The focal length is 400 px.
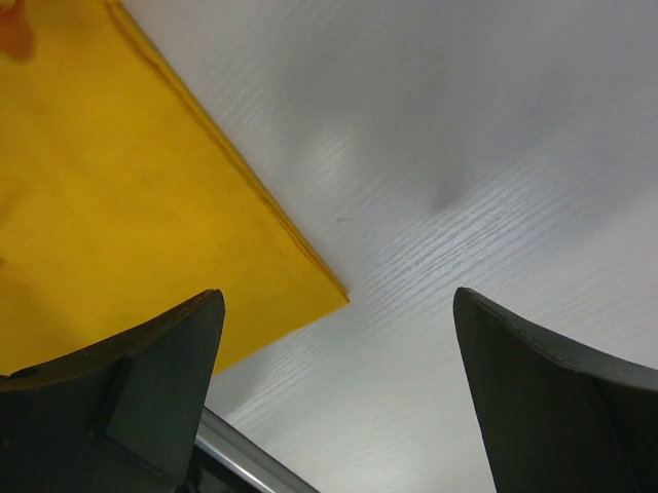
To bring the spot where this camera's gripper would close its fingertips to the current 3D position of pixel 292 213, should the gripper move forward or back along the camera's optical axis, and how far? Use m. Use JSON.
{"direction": "forward", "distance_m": 0.037}

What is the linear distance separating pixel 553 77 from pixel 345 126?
79 mm

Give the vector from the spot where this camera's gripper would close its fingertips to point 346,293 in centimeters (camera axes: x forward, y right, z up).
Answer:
(5.4, 0.5, -0.4)

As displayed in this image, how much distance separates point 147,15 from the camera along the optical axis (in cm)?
15.5

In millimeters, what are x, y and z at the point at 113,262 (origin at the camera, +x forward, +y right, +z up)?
(213, -118, -8)

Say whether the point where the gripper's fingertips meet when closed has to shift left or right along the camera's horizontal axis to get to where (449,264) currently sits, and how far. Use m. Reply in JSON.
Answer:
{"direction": "right", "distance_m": 0.053}

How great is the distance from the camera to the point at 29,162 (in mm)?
190

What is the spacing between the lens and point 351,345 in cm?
21.9

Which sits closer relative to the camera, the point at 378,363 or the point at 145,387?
the point at 145,387

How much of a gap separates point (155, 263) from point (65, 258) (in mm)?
53

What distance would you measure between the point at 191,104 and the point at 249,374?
156 mm

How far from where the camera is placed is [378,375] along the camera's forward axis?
0.742ft

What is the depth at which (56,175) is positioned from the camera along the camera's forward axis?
19.2 cm

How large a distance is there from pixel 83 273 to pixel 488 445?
0.215 meters

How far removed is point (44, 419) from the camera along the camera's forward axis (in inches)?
2.37

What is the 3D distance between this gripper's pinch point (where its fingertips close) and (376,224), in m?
0.048

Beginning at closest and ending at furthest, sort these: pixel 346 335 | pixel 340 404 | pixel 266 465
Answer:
pixel 346 335 < pixel 340 404 < pixel 266 465

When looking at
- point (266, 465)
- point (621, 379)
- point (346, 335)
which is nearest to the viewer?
point (621, 379)

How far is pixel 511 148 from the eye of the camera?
0.159m

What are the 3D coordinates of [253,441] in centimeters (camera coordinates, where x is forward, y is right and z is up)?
(27.2, -5.5, -13.2)

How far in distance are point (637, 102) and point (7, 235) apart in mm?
297

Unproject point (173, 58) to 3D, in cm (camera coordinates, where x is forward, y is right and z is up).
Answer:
(16.1, -6.5, 7.7)

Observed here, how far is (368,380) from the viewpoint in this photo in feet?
0.752

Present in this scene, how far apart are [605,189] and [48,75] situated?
0.776 feet

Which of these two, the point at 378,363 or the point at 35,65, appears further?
the point at 378,363

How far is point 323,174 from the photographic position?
17.5 centimetres
